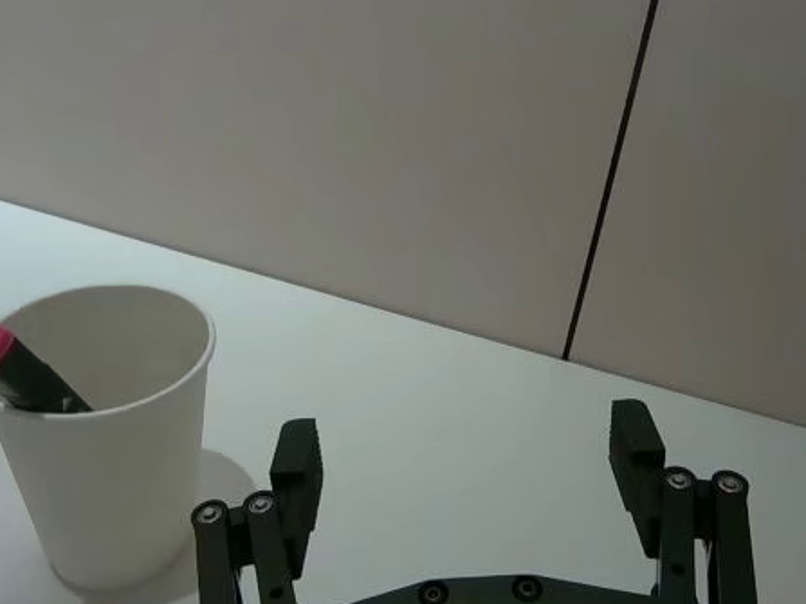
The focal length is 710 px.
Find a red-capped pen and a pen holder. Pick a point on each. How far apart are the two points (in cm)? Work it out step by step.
Red-capped pen: at (11, 363), depth ≈ 28.0 cm
Pen holder: at (101, 457), depth ≈ 31.6 cm
Gap in the image plane ≈ 5.3 cm
Depth gap = 31.6 - 28.0 = 3.6 cm
Distance = √(gap in the image plane² + depth gap²) = √(5.3² + 3.6²) = 6.4 cm
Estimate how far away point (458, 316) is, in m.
0.602
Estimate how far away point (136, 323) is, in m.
0.369
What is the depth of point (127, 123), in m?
0.599
